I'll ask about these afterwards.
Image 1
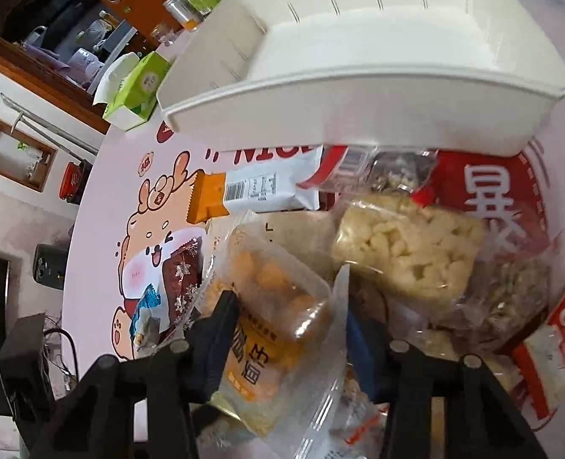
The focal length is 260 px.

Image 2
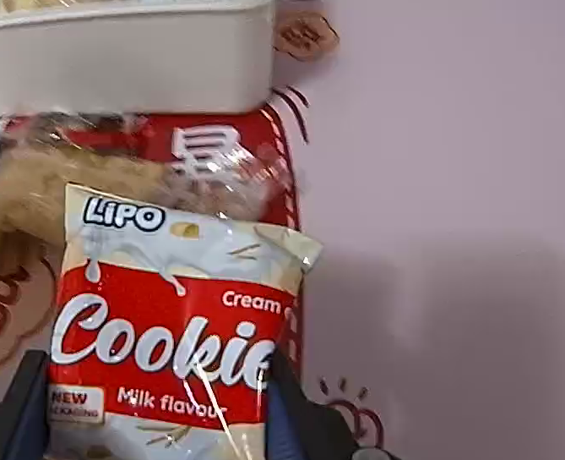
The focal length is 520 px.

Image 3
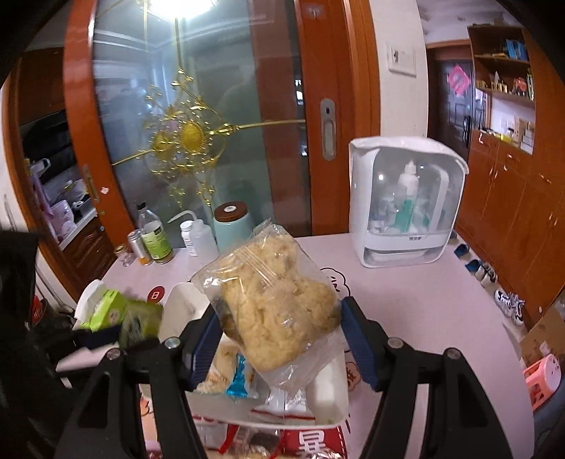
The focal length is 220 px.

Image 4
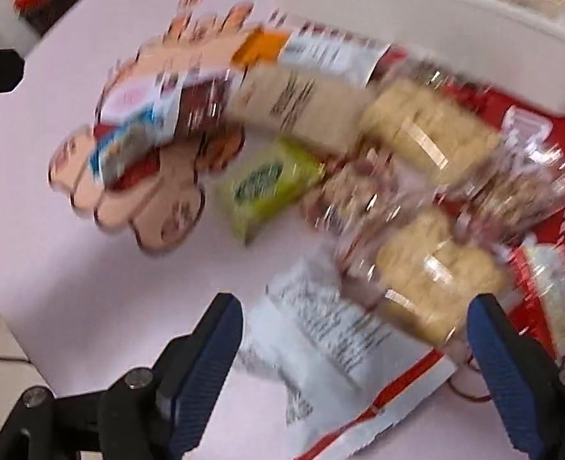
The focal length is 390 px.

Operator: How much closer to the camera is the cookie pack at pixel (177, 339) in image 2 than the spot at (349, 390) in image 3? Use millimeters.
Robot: 172 millimeters.
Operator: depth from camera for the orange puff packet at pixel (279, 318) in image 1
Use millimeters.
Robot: 116 millimeters.
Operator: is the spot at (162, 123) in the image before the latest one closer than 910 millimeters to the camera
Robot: Yes.
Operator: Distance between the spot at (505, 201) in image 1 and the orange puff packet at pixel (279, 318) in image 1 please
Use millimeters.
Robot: 168 millimeters.
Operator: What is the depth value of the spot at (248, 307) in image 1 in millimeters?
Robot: 122 millimeters.
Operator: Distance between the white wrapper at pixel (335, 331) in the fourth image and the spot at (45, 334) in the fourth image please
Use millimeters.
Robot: 252 millimeters.
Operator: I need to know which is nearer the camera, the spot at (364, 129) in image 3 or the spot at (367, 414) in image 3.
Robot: The spot at (367, 414) in image 3.
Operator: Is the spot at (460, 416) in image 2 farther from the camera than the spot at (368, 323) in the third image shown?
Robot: Yes.
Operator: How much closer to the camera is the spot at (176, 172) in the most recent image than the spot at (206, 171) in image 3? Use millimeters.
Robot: 236 millimeters.
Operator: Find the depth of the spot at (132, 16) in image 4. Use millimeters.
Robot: 438 millimeters.
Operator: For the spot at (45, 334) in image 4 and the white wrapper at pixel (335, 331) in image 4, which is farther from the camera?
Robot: The spot at (45, 334) in image 4.
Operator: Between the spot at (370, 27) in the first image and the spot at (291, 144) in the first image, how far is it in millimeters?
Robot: 191 millimeters.
